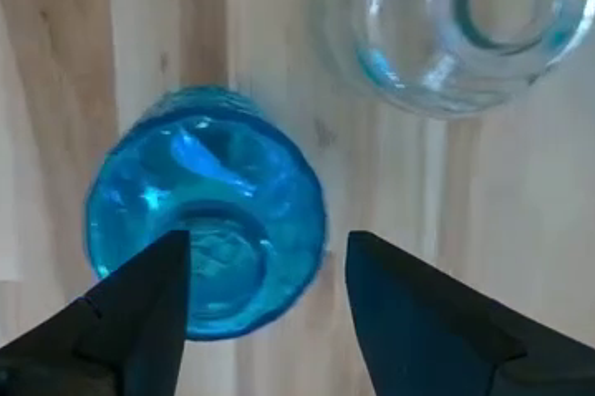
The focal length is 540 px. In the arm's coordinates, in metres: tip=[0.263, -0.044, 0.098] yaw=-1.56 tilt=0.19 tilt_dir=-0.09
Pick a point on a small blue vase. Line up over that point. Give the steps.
Small blue vase: pixel (208, 211)
Where the gripper would land: (269, 231)
Gap right in the picture ≈ -0.015 m
Gap up in the picture ≈ 0.005 m
Picture right, in the arm's axes = (cos(yaw), sin(yaw)) = (cos(-1.56), sin(-1.56)) = (0.011, -1.000)
Picture up, in the arm's axes = (-sin(yaw), cos(yaw)) = (1.000, 0.011)
Move = gap right × picture right + gap up × picture up = -0.015 × (0.011, -1.000) + 0.005 × (1.000, 0.011) = (0.005, 0.015) m
New position = tip + move = (0.263, -0.044) + (0.005, 0.015) = (0.268, -0.029) m
Length of the move = √(0.005² + 0.015²) = 0.016 m
Lined up to begin with (within 0.02 m)? 0.016 < 0.02, so yes
